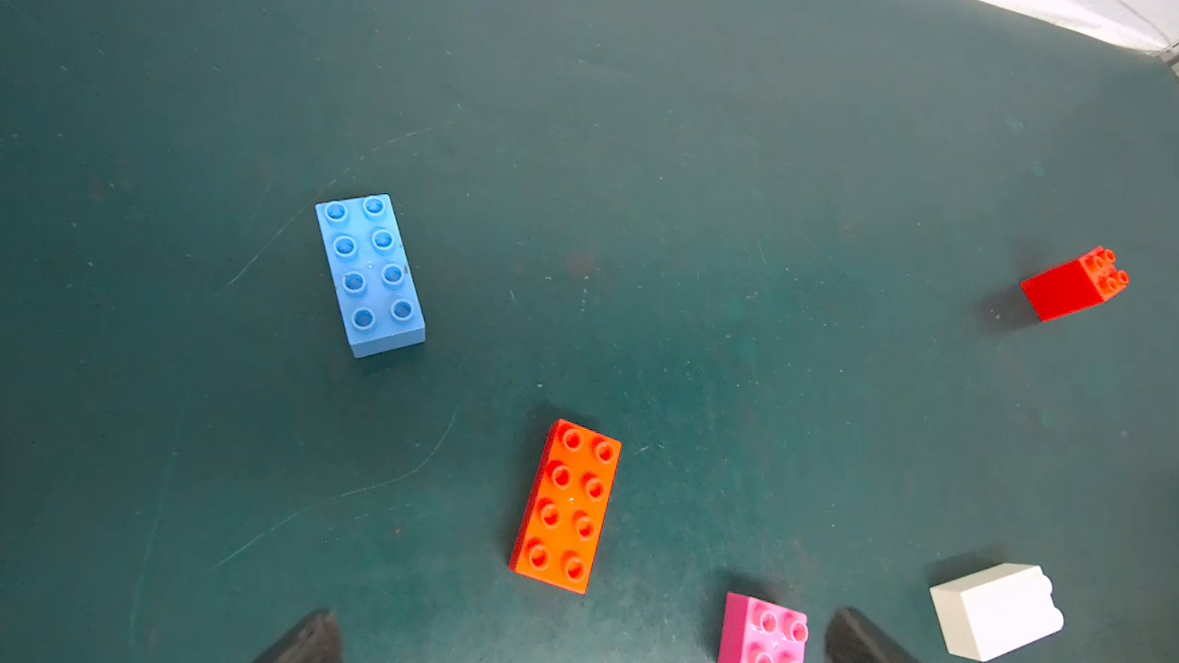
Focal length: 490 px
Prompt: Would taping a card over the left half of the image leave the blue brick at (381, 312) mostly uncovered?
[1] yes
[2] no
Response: 2

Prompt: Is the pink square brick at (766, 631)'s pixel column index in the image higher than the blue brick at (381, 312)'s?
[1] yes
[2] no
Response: 1

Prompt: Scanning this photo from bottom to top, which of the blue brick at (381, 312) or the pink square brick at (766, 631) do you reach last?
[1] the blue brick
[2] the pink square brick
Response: 1

